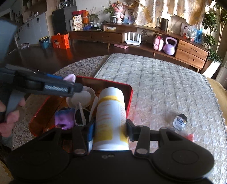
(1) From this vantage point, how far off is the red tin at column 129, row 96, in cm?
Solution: 22.6 cm
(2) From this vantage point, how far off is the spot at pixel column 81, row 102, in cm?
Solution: 24.9 cm
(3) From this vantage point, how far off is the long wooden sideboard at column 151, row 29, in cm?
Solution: 126.3 cm
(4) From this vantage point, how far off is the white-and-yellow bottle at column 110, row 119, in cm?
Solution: 11.8 cm
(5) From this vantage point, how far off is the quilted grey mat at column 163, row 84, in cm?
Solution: 34.0 cm
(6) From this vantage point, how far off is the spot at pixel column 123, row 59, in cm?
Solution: 43.3 cm
